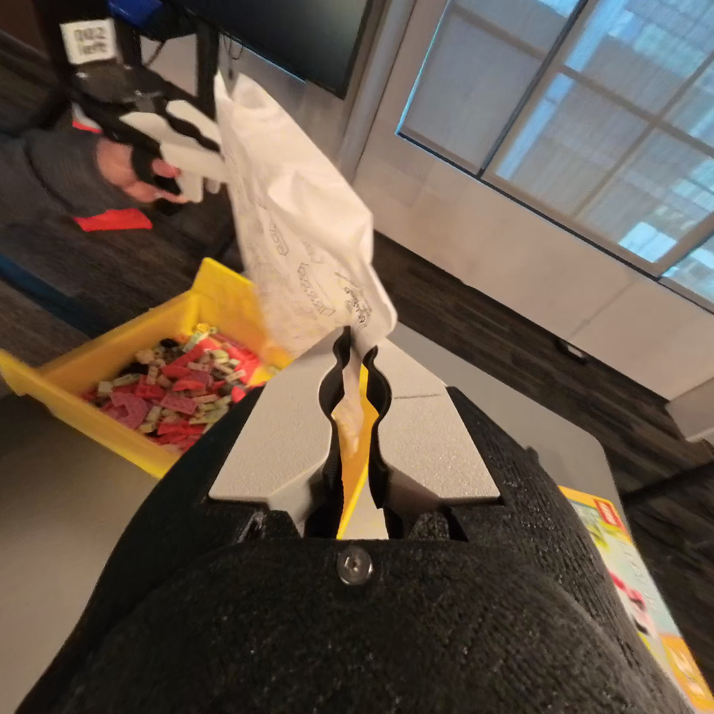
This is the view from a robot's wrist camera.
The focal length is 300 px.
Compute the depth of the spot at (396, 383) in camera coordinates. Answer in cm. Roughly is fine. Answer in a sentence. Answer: The spot at (396, 383) lies at roughly 10 cm from the camera.
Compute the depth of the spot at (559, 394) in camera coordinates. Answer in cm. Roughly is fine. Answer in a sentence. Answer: The spot at (559, 394) lies at roughly 208 cm from the camera.
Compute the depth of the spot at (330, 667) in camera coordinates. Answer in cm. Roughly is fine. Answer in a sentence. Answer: The spot at (330, 667) lies at roughly 4 cm from the camera.
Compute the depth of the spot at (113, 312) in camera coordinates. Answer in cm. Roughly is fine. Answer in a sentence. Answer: The spot at (113, 312) lies at roughly 117 cm from the camera.
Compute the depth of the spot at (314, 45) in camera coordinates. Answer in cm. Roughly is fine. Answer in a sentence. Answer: The spot at (314, 45) lies at roughly 98 cm from the camera.
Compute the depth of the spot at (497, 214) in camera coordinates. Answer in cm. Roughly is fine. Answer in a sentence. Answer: The spot at (497, 214) lies at roughly 233 cm from the camera.
